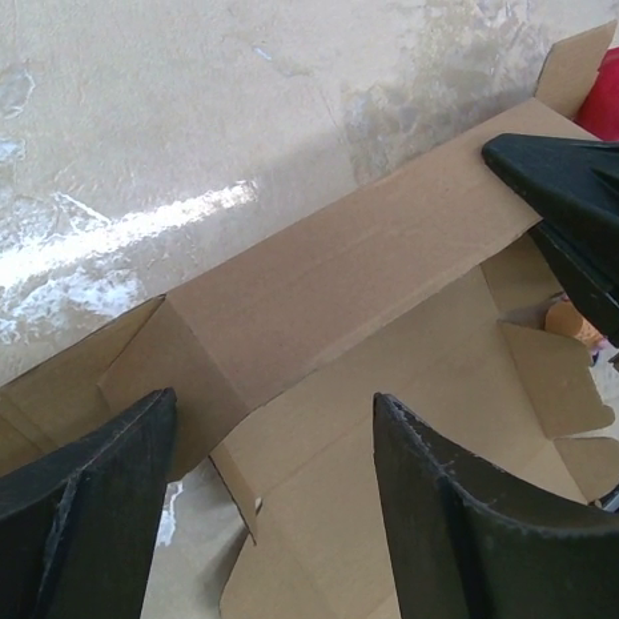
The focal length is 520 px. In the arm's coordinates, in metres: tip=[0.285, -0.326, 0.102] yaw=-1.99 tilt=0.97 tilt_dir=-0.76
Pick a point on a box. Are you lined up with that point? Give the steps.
Box: pixel (392, 290)
Going straight down, the gripper lands at: (272, 404)
Gap right in the picture ≈ 0.039 m
Gap up in the picture ≈ 0.034 m
Picture right, in the arm's axes = (cos(yaw), sin(yaw)) = (cos(-1.99), sin(-1.99)) = (-0.407, -0.913)
Picture up, in the arm's axes = (-sin(yaw), cos(yaw)) = (0.913, -0.407)
Move = gap right × picture right + gap up × picture up = 0.039 × (-0.407, -0.913) + 0.034 × (0.913, -0.407) = (0.015, -0.049) m
Target = tip + move = (0.285, -0.326) + (0.015, -0.049) = (0.300, -0.375) m
Distance to move = √(0.015² + (-0.049)²) = 0.051 m
Lined up (within 0.02 m)? 0.051 ≥ 0.02, so no
